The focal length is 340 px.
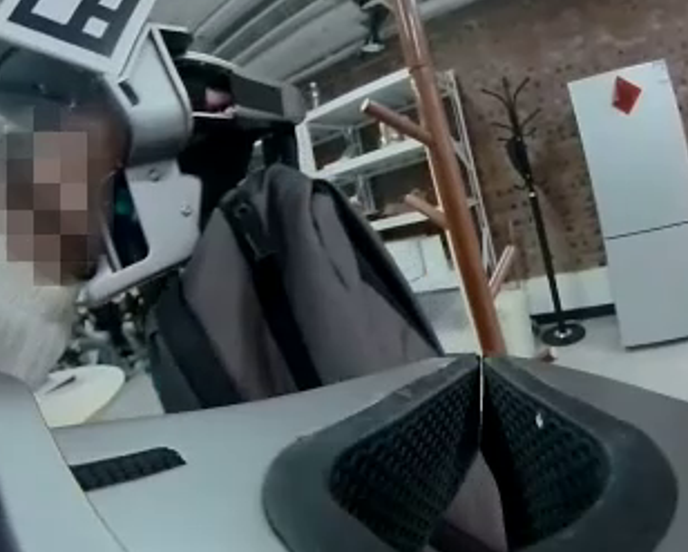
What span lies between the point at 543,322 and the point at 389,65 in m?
2.195

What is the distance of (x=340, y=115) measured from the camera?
2.094 metres

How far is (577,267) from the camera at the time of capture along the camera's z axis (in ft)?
5.828

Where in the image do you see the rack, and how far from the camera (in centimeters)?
(418, 70), 31.7 centimeters

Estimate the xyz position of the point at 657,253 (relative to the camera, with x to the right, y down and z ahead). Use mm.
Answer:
(1338, -25, 1058)

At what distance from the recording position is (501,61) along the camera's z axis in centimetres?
169.3

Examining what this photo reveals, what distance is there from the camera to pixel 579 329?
1680mm

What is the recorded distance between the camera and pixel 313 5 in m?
1.773

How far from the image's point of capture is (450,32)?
6.093 feet

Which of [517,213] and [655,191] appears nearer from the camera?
[655,191]

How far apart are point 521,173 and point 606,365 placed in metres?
1.106

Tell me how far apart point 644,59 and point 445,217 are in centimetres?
206.5

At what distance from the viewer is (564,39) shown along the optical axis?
1393 mm

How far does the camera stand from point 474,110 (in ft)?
6.273

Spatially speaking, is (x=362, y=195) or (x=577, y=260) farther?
(x=362, y=195)

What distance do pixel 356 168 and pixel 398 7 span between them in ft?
5.728

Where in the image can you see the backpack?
[287, 276]

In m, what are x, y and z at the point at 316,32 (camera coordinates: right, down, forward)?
(-0.317, -1.667, 2.086)

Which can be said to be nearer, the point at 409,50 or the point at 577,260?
the point at 409,50
